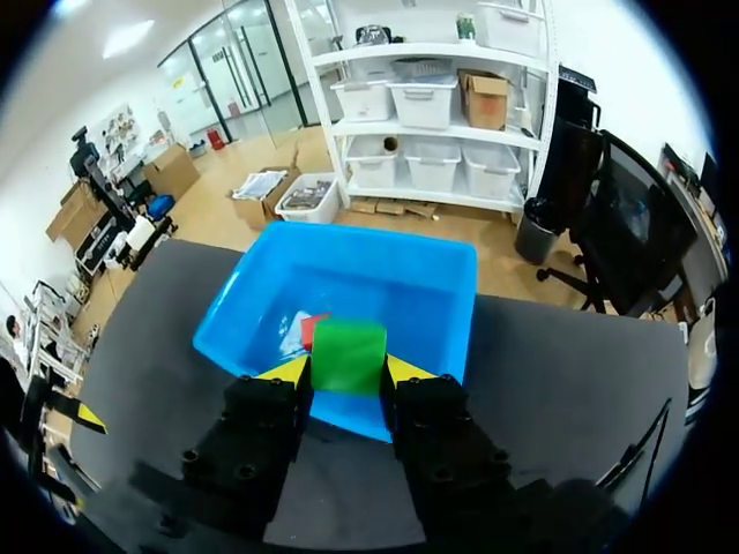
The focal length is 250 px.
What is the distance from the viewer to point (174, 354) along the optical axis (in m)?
0.261

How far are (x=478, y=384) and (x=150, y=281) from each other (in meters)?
0.559

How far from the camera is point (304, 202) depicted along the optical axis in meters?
1.459

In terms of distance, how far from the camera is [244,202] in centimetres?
138.7

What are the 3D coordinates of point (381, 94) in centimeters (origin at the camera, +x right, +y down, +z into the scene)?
(11.8, -82.4, 92.2)

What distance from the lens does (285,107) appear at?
2671 millimetres

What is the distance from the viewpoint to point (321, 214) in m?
1.353

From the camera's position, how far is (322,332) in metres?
0.106

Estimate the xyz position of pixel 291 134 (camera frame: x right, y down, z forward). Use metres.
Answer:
(-0.831, -1.744, 2.715)

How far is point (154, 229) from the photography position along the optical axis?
1732mm

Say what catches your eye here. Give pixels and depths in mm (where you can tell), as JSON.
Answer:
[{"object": "green cube", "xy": [349, 357], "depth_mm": 104}, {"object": "red cube", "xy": [308, 329]}, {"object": "box", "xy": [456, 305]}]

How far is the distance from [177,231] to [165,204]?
0.749m

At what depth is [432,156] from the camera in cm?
111.9

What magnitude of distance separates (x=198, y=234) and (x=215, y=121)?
2642 millimetres

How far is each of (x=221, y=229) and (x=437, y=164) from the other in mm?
1586

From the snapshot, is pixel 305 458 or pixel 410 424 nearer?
pixel 410 424

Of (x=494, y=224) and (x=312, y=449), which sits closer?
(x=312, y=449)

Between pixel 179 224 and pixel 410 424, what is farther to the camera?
pixel 179 224
